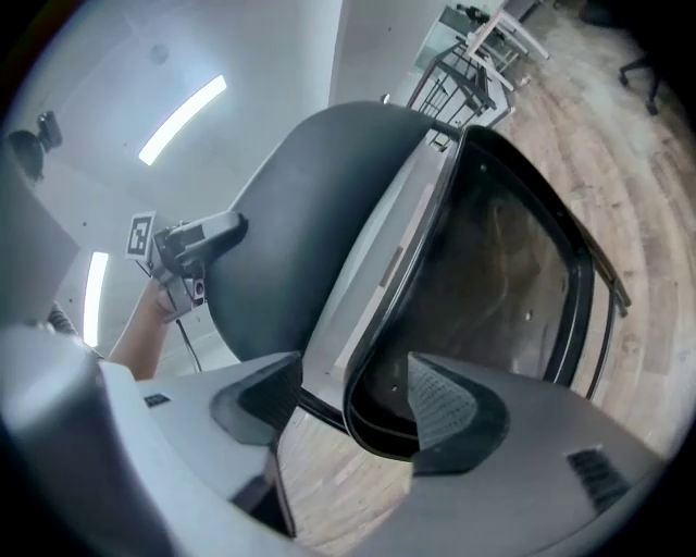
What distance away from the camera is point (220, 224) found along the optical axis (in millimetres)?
169
